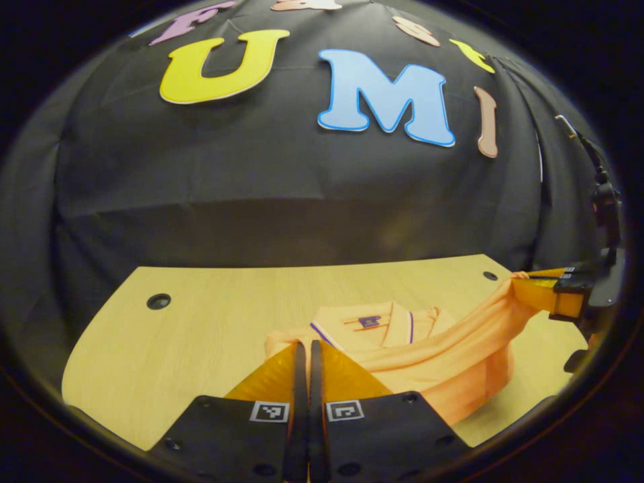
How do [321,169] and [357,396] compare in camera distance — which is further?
[321,169]

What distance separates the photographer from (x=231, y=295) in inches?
15.04

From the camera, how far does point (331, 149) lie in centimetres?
41.7

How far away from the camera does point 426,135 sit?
1.405 feet

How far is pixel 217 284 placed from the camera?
0.408 meters

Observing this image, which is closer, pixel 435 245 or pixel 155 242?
pixel 155 242

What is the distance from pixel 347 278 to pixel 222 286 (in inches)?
10.81

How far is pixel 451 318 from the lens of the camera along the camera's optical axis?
319mm

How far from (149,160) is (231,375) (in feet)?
1.719

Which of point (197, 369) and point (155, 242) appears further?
point (155, 242)

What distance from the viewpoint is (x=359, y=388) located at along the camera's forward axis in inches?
3.16

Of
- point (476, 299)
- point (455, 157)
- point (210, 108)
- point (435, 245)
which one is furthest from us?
point (435, 245)

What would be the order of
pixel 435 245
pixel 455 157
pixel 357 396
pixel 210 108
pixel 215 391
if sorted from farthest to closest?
pixel 435 245, pixel 455 157, pixel 210 108, pixel 215 391, pixel 357 396

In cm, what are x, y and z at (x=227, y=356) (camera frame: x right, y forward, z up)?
(-13.2, 24.4, -18.7)

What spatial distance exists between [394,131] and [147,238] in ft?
2.197

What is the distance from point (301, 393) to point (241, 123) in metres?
0.496

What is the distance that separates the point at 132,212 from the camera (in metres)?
0.375

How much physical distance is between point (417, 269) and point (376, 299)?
190 mm

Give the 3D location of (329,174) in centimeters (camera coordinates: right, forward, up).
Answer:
(1.6, 43.1, 16.1)

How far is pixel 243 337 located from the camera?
0.286 metres

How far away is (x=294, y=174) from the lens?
42.1 centimetres

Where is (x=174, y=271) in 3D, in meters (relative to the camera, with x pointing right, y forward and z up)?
(-0.357, 0.429, -0.081)

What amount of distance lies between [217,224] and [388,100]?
517 millimetres
